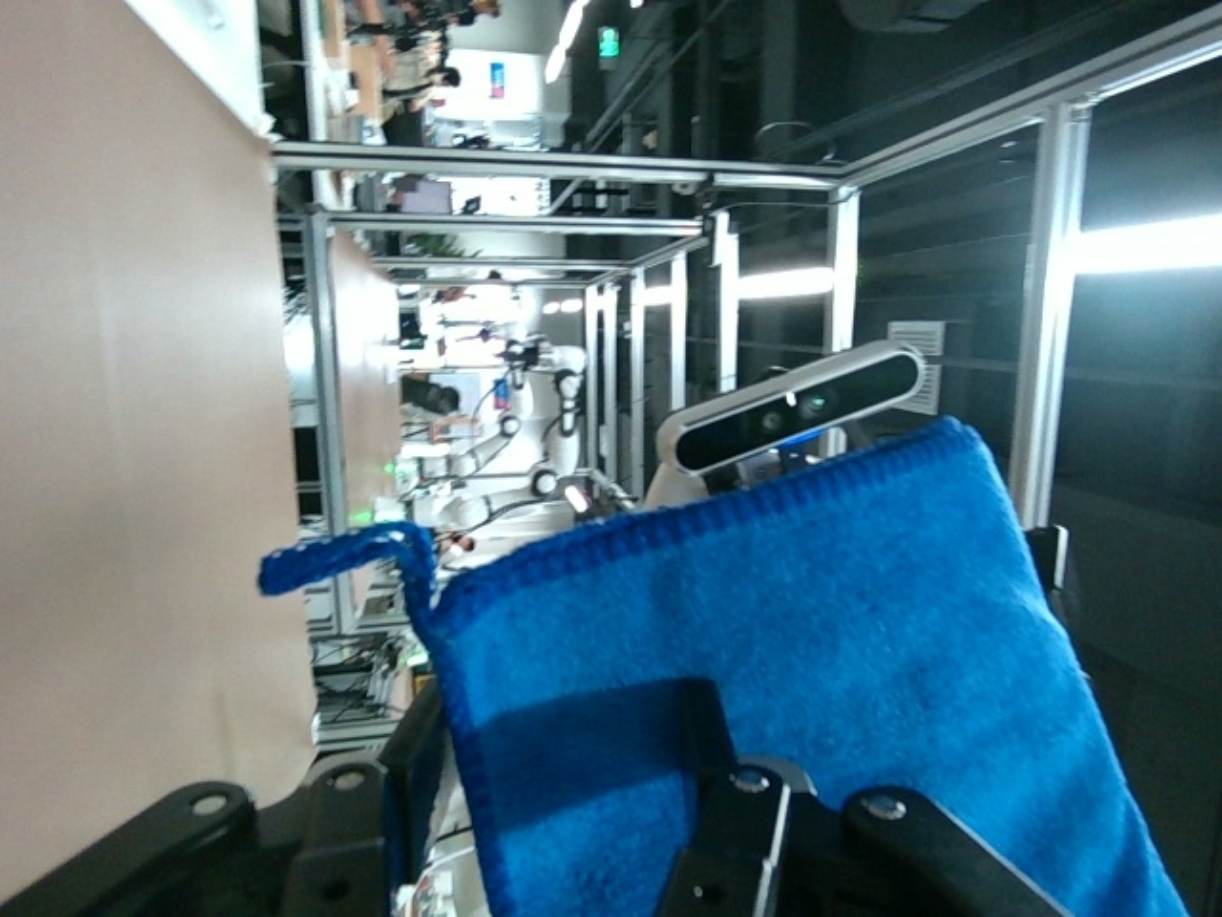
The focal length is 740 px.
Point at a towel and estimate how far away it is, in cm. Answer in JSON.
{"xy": [860, 602], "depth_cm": 14.8}
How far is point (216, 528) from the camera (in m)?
0.966
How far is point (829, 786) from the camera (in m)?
0.146
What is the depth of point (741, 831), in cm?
10.0
